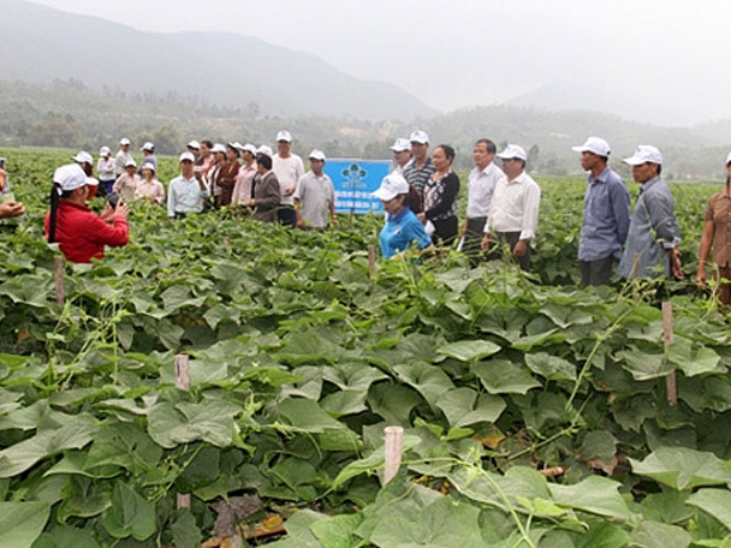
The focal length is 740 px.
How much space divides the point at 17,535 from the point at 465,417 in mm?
1338

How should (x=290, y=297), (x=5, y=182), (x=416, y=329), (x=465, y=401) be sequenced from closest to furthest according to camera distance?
(x=465, y=401), (x=416, y=329), (x=290, y=297), (x=5, y=182)

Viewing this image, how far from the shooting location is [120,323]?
347cm

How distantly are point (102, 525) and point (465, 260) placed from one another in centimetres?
291

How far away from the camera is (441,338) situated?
296 cm

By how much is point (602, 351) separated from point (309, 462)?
1.35 metres

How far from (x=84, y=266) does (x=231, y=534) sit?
2594 millimetres

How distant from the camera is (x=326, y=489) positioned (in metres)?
2.16

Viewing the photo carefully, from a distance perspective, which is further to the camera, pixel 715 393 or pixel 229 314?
pixel 229 314

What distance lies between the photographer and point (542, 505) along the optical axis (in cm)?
159

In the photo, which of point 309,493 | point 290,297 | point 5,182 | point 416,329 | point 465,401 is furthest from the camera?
point 5,182

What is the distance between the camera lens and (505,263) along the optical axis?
12.1 feet

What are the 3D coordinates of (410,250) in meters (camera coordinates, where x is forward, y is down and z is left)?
(4.35, -0.14, -0.26)

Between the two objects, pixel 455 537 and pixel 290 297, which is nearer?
pixel 455 537

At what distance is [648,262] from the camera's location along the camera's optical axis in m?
5.55

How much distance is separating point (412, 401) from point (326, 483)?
54 cm

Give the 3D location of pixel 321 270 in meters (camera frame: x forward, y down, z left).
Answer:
(4.45, -0.02, 0.26)

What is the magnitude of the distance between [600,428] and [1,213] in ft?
10.9

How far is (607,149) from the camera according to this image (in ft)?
18.8

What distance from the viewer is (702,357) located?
2813mm

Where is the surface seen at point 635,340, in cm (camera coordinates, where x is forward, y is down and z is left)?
(308, 28, -112)

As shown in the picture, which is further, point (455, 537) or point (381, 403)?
point (381, 403)

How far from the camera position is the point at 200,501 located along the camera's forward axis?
2102 millimetres
